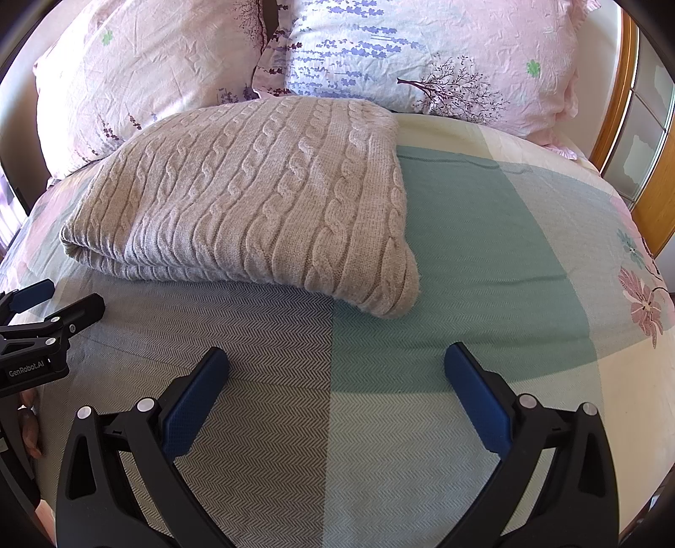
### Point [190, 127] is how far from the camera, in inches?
5.9

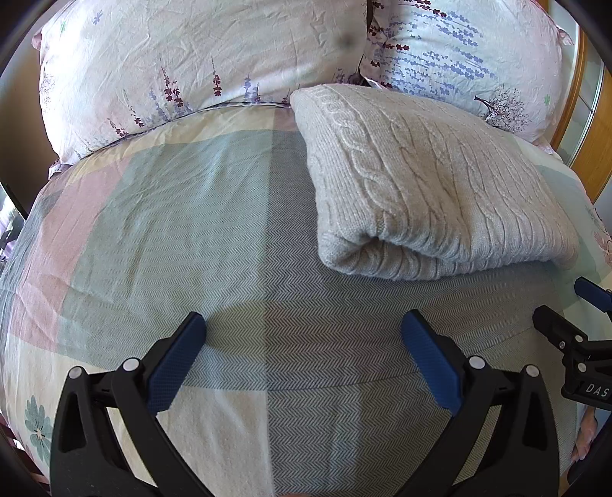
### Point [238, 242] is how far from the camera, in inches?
5.3

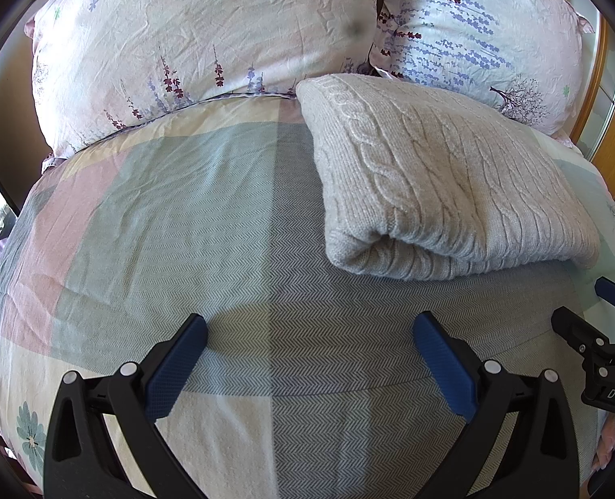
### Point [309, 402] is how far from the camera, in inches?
3.5

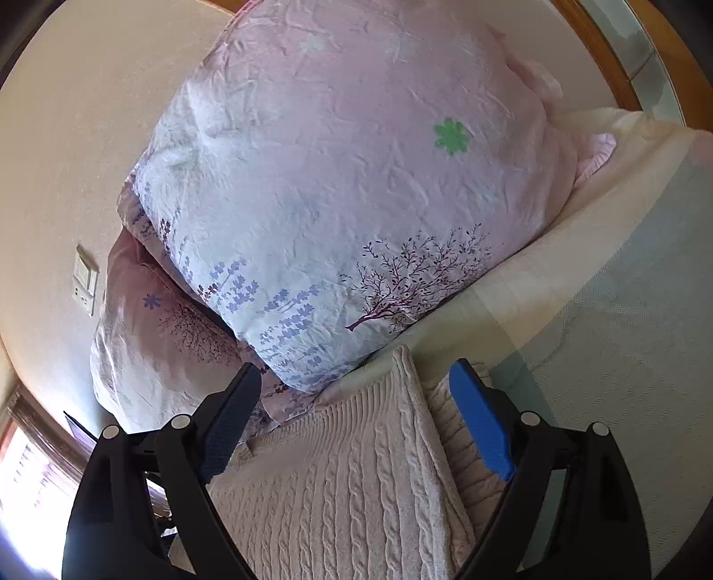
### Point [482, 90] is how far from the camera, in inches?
5.2

